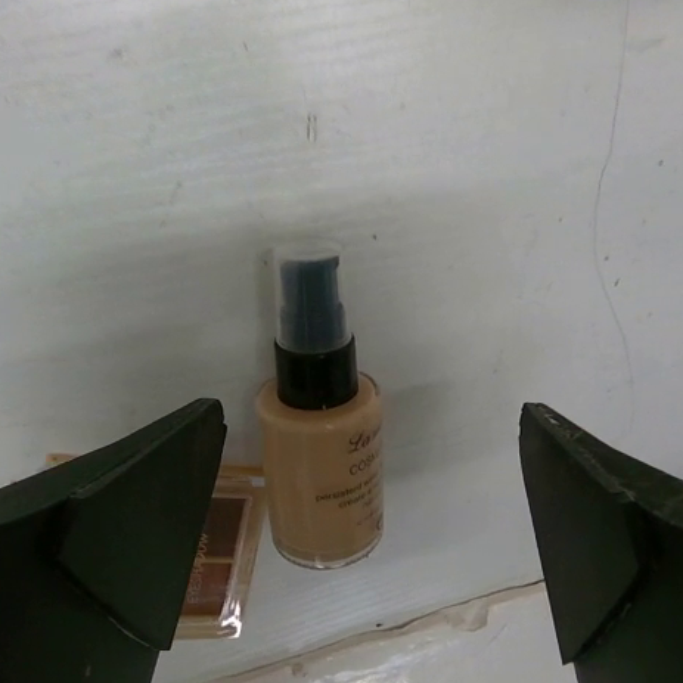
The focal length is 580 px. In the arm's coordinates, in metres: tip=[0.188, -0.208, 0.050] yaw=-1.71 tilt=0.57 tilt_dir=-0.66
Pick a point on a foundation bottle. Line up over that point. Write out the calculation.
Foundation bottle: pixel (319, 409)
Spot straight below the gripper: (357, 396)
Gap right in the picture ≈ -0.011 m
Gap up in the picture ≈ -0.003 m
Picture right, in the arm's axes = (cos(yaw), sin(yaw)) = (cos(-1.71), sin(-1.71)) = (-0.139, -0.990)
Picture up, in the arm's axes = (-sin(yaw), cos(yaw)) = (0.990, -0.139)
Move = gap right · picture right + gap up · picture up = -0.011 · (-0.139, -0.990) + (-0.003) · (0.990, -0.139) = (-0.001, 0.011) m
New position = tip + move = (0.188, -0.208) + (-0.001, 0.011) = (0.187, -0.197) m
Distance to move = √((-0.001)² + 0.011²) = 0.011 m
Lined up before moving (within 0.02 m)? 0.011 < 0.02, so yes
